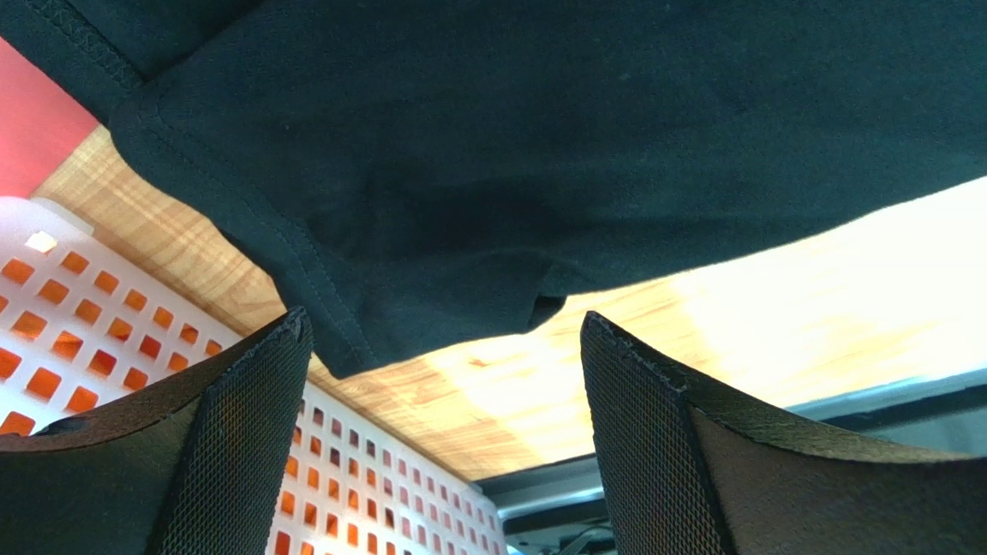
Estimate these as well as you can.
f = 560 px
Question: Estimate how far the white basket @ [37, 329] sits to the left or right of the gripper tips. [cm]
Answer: left by 10.9 cm

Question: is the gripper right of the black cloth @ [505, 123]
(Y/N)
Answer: N

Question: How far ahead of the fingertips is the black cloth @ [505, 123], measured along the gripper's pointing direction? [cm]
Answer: 2.5 cm

